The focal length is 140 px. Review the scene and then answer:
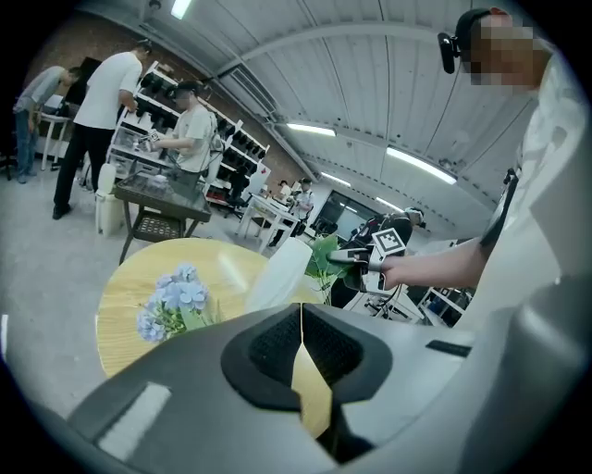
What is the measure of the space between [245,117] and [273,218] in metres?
2.965

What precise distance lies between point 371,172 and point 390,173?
65.5 centimetres

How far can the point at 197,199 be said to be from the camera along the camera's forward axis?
3.137 feet

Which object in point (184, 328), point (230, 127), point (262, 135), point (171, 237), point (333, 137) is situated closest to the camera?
point (184, 328)

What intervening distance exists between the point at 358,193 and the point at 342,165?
1173 millimetres

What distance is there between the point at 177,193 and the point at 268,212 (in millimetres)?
1460

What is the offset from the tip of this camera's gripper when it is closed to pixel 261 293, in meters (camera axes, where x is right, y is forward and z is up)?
(-0.070, 0.113, -0.045)

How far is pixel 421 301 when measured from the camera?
2027 millimetres

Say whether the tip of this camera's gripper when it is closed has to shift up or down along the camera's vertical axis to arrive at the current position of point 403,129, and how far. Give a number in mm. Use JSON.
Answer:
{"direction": "up", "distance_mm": 1695}

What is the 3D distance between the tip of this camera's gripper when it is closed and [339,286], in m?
1.277

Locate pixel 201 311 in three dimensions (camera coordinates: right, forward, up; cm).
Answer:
(-15.6, 18.3, -12.3)

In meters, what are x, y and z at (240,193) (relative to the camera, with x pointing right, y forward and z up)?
(-1.261, 2.848, 0.914)

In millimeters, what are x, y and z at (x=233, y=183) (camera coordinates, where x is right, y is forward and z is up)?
(-1403, 2790, 1116)

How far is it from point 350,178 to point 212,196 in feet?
13.622

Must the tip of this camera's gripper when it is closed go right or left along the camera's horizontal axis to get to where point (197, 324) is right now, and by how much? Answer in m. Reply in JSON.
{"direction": "left", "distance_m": 0.139}

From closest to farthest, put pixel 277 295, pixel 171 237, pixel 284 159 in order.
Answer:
pixel 277 295
pixel 171 237
pixel 284 159

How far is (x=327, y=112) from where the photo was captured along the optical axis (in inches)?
86.00

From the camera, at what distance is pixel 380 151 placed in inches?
96.03

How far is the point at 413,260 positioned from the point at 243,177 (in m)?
3.154

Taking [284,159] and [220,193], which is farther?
[284,159]

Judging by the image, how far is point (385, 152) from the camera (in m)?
2.342

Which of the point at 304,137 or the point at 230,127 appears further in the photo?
the point at 304,137

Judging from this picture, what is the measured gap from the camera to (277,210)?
2.034 metres

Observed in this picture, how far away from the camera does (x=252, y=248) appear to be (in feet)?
7.490

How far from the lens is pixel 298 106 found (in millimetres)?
2402

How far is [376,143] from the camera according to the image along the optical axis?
6.923 ft

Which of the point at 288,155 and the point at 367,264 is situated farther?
the point at 288,155
